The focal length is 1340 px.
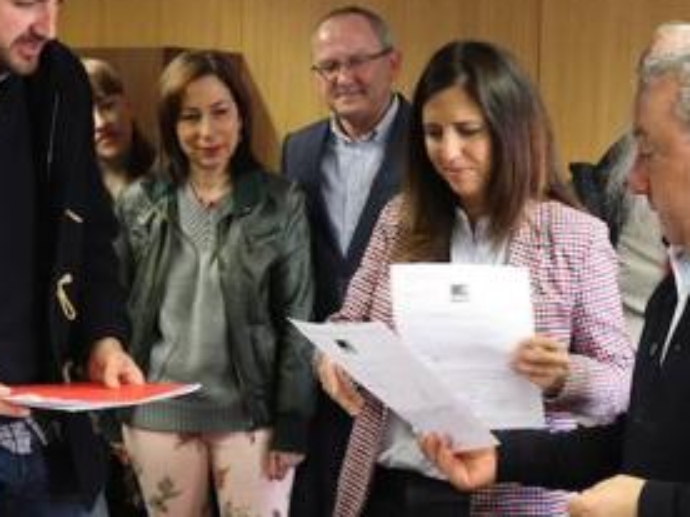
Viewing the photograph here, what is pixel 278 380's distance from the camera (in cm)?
289

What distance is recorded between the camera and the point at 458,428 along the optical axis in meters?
1.76

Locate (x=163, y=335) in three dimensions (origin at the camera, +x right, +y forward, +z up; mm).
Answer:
(-399, 2926, -171)

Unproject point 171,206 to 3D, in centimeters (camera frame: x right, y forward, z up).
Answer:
(-39, 296, 12)

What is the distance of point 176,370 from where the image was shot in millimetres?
2885

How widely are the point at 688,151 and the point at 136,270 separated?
172 cm

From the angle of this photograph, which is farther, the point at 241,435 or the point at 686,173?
the point at 241,435

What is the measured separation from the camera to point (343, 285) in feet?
9.95

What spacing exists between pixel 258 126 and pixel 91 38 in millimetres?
678

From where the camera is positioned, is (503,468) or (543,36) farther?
(543,36)

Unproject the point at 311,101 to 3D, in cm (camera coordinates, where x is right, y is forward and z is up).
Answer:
(-10, 384, 45)

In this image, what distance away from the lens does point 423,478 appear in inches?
85.6

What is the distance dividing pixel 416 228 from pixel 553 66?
132cm

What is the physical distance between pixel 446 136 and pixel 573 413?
0.51m

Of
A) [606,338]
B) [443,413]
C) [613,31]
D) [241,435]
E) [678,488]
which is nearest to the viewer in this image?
[678,488]

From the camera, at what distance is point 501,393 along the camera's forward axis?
6.90 ft

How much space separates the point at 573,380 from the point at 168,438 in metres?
1.08

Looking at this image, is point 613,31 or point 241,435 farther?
point 613,31

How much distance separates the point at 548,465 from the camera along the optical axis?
5.75 feet

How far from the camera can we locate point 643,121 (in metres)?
1.52

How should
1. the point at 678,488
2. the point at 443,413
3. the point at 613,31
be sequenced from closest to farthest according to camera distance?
the point at 678,488
the point at 443,413
the point at 613,31

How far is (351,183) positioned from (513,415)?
1132mm

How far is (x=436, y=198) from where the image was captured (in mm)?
2326
